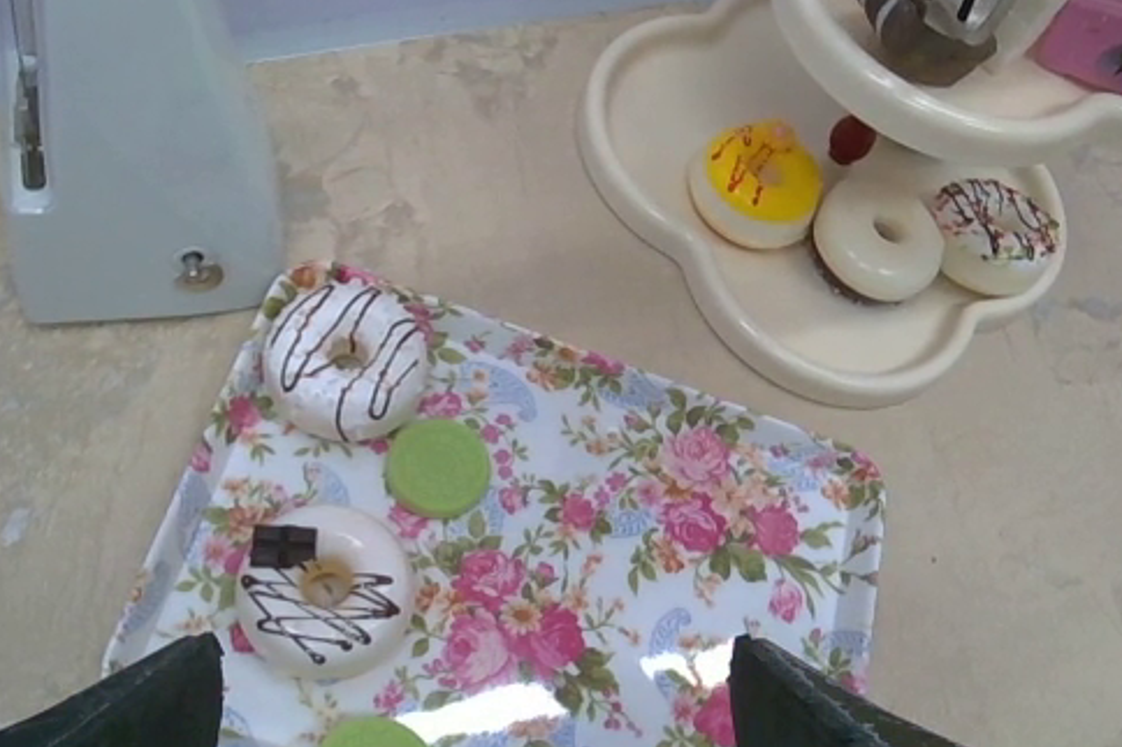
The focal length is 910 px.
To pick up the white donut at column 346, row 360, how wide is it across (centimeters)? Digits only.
6.7
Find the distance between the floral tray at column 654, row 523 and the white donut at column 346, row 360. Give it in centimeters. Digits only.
15.2
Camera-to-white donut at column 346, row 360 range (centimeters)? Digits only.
36.9
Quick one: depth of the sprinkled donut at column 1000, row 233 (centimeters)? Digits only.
46.7
